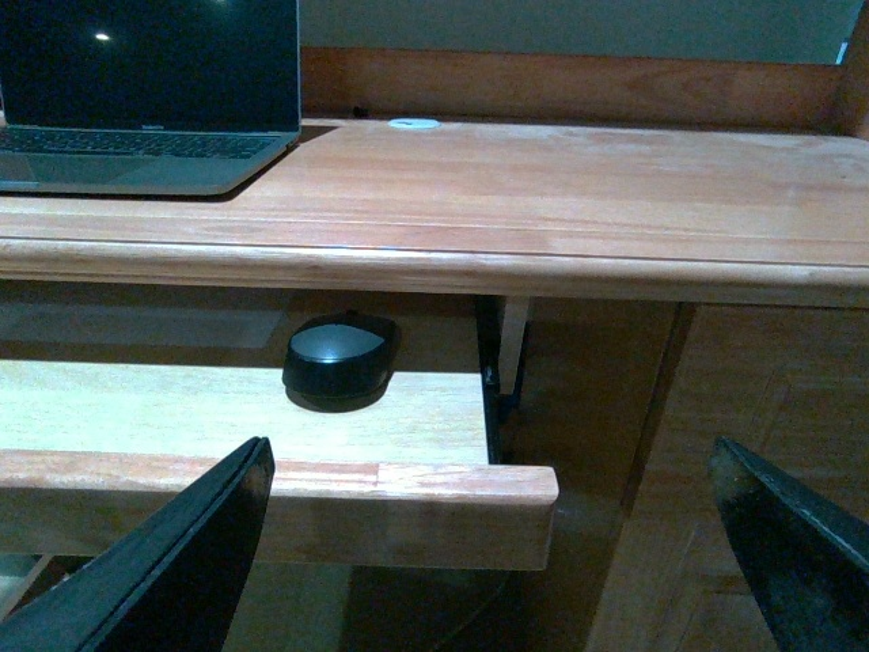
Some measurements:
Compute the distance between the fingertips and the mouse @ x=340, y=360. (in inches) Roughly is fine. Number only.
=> 8
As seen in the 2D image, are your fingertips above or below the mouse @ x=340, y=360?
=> below
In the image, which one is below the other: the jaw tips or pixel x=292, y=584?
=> pixel x=292, y=584
